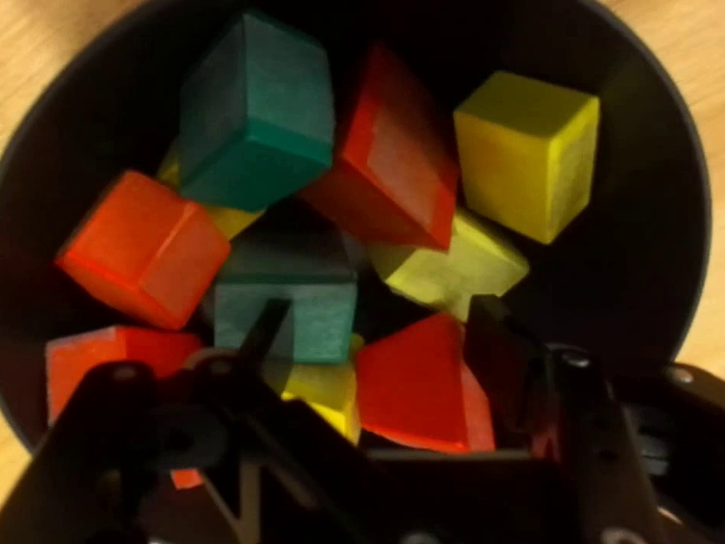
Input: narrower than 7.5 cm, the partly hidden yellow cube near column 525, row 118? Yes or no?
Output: Yes.
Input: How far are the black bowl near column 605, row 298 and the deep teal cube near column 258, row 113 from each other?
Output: 11.0 cm.
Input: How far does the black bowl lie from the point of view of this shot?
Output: 15.8 cm.
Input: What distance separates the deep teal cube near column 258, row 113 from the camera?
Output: 11.9 cm.
